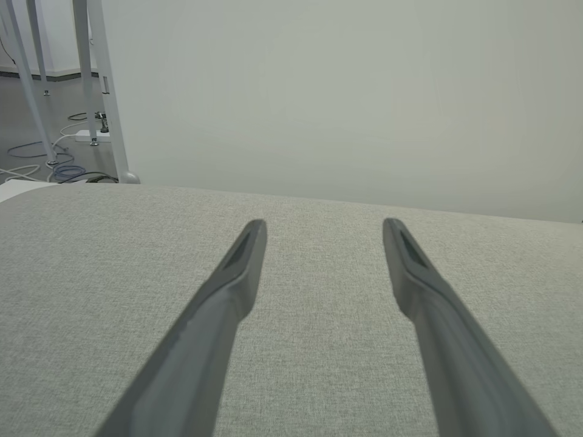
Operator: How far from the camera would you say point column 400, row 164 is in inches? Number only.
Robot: 25.9
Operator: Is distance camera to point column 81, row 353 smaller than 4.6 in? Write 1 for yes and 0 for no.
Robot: 0
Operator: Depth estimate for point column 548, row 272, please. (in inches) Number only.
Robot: 13.5
